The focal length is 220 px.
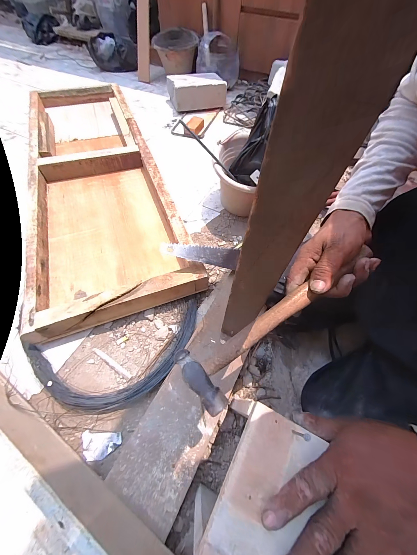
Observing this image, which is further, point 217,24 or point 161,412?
point 217,24

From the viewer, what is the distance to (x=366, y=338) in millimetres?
363

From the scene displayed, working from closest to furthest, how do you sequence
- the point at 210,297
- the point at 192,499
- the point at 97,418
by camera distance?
the point at 192,499 < the point at 97,418 < the point at 210,297

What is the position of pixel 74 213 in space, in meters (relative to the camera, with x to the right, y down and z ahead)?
(-0.421, -0.202, 0.683)

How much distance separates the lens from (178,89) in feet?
3.36

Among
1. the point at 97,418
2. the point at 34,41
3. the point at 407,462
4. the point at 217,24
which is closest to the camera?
the point at 407,462

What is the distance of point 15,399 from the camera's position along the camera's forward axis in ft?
1.17

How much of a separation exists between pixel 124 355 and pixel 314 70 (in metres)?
0.54

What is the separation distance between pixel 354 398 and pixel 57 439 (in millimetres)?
464

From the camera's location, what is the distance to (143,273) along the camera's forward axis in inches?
22.60

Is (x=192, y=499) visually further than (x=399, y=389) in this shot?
Yes

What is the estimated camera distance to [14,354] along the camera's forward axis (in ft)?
1.52

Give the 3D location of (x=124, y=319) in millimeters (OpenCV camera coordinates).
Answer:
(-204, 103, 529)

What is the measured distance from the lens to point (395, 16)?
7.9cm

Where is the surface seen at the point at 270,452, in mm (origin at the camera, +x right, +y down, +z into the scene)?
(65, 182, 227)

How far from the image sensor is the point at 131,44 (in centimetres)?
138.0

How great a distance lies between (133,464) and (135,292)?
29.7 cm

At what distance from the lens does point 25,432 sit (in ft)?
0.99

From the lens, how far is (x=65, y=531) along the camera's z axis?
0.22 meters

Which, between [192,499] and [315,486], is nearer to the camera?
[315,486]

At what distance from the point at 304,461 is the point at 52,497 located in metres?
0.27

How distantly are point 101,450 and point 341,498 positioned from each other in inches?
15.62

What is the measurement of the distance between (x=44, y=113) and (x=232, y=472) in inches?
52.75
